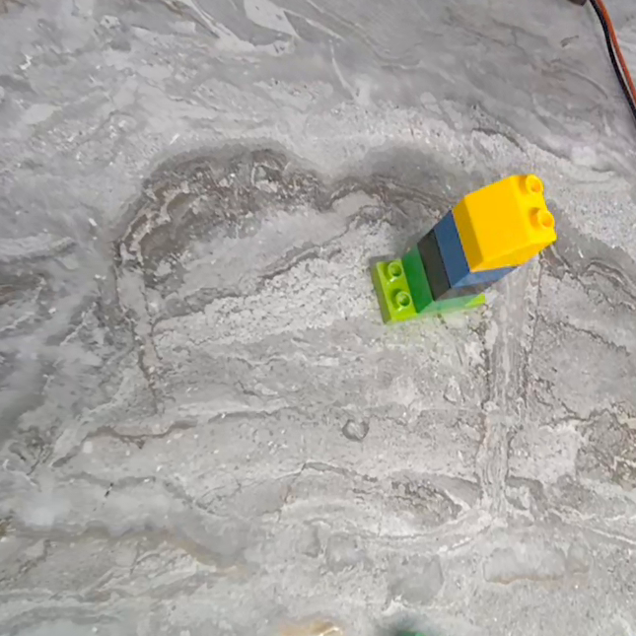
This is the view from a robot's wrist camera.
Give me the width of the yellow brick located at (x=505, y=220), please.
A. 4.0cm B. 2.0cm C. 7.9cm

A. 4.0cm

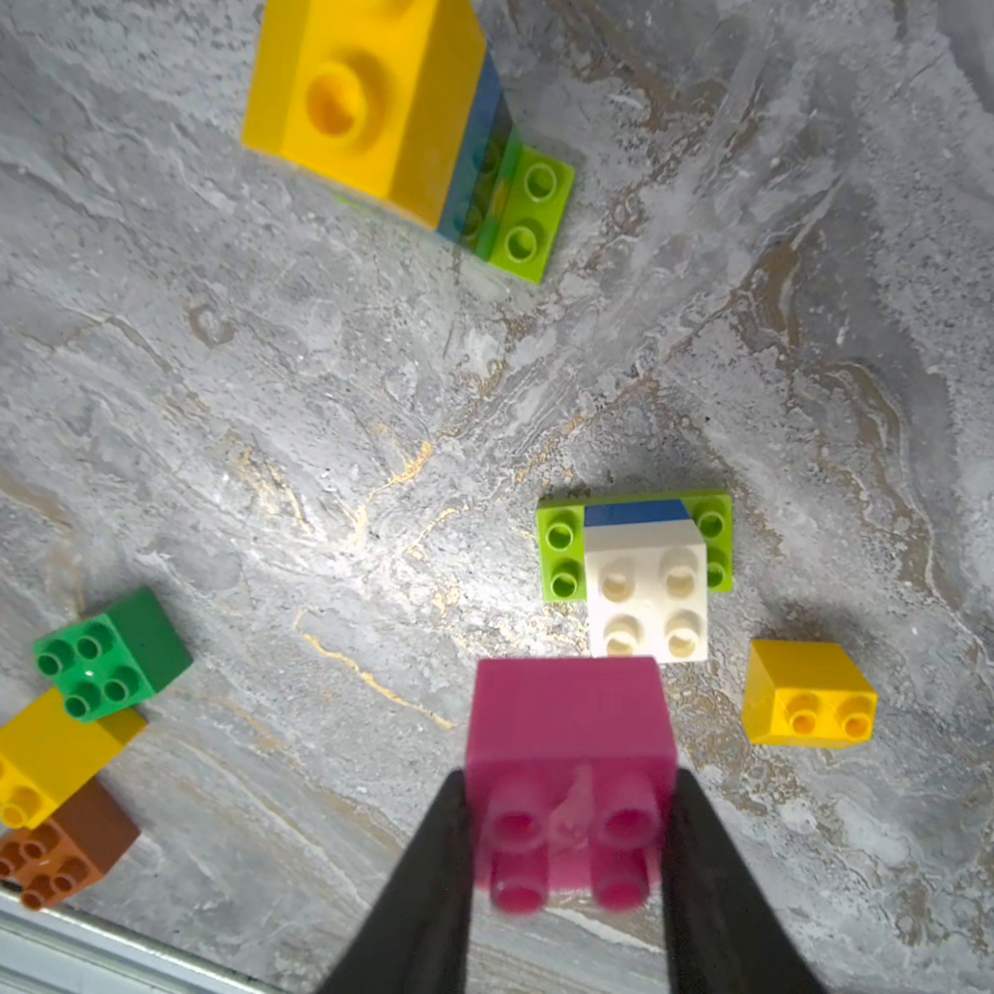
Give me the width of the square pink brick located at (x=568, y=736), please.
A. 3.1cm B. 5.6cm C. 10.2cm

A. 3.1cm

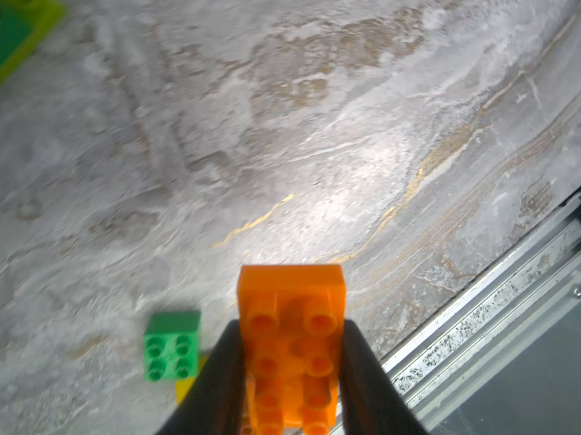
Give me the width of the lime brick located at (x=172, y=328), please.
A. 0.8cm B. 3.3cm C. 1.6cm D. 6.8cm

B. 3.3cm

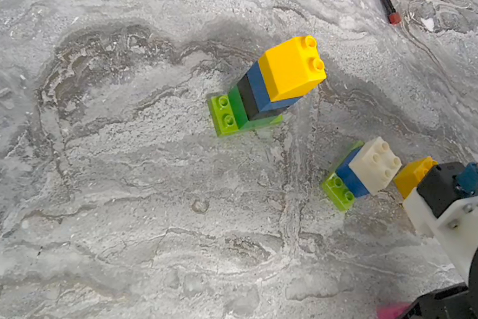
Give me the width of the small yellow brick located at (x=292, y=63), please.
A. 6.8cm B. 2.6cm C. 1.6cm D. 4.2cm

D. 4.2cm

